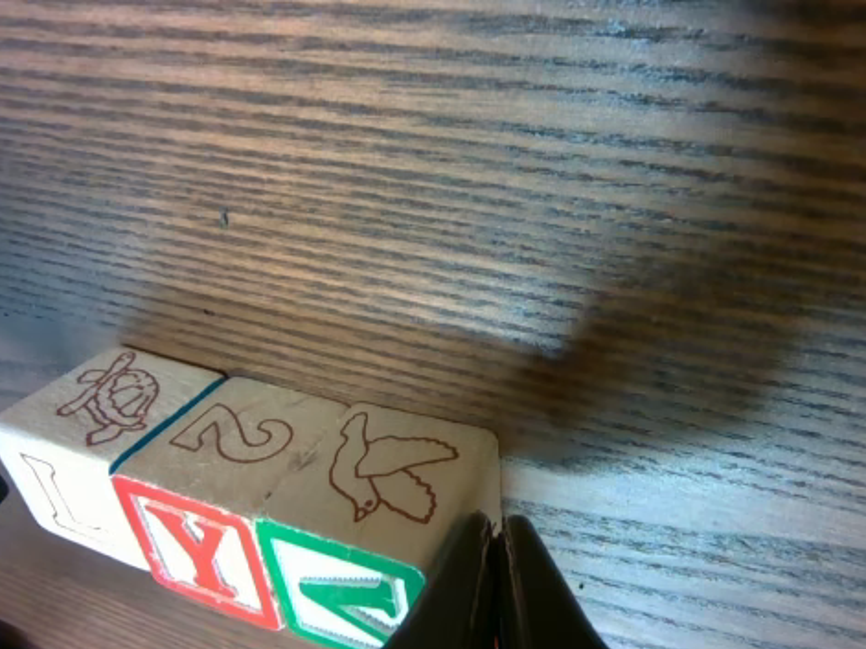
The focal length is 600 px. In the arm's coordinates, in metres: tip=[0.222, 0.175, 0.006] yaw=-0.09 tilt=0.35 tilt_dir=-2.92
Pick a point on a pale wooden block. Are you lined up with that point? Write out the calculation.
Pale wooden block: pixel (361, 513)
Going straight down, the gripper lands at: (521, 477)
Gap right in the image ≈ -0.019 m
Gap up in the image ≈ 0.007 m (as if seen from straight overhead; perspective puts the point's pixel below the landing spot)
Image right, in the arm's axes = (cos(yaw), sin(yaw)) = (cos(-0.09), sin(-0.09)) = (0.996, -0.090)
Image up, in the arm's axes = (-sin(yaw), cos(yaw)) = (0.090, 0.996)
Move = gap right · image right + gap up · image up = -0.019 · (0.996, -0.090) + 0.007 · (0.090, 0.996) = (-0.018, 0.009) m
New position = tip + move = (0.222, 0.175) + (-0.018, 0.009) = (0.204, 0.184) m
Length of the move = √((-0.018)² + 0.009²) = 0.02012 m
Lined up (within 0.02 m)? 0.02012 ≥ 0.02, so no
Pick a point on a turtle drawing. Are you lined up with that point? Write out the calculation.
Turtle drawing: pixel (120, 394)
Going straight down, the gripper lands at: (521, 477)
Gap right in the image ≈ -0.078 m
Gap up in the image ≈ 0.008 m
Image right, in the arm's axes = (cos(yaw), sin(yaw)) = (cos(-0.09), sin(-0.09)) = (0.996, -0.090)
Image up, in the arm's axes = (-sin(yaw), cos(yaw)) = (0.090, 0.996)
Move = gap right · image right + gap up · image up = -0.078 · (0.996, -0.090) + 0.008 · (0.090, 0.996) = (-0.077, 0.015) m
New position = tip + move = (0.222, 0.175) + (-0.077, 0.015) = (0.145, 0.190) m
Length of the move = √((-0.077)² + 0.015²) = 0.078 m
Lined up (within 0.02 m)? 0.078 ≥ 0.02, so no
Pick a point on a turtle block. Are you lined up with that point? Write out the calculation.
Turtle block: pixel (67, 431)
Going straight down, the gripper lands at: (521, 477)
Gap right in the image ≈ -0.078 m
Gap up in the image ≈ 0.007 m
Image right, in the arm's axes = (cos(yaw), sin(yaw)) = (cos(-0.09), sin(-0.09)) = (0.996, -0.090)
Image up, in the arm's axes = (-sin(yaw), cos(yaw)) = (0.090, 0.996)
Move = gap right · image right + gap up · image up = -0.078 · (0.996, -0.090) + 0.007 · (0.090, 0.996) = (-0.077, 0.014) m
New position = tip + move = (0.222, 0.175) + (-0.077, 0.014) = (0.145, 0.189) m
Length of the move = √((-0.077)² + 0.014²) = 0.078 m
Lined up (within 0.02 m)? 0.078 ≥ 0.02, so no
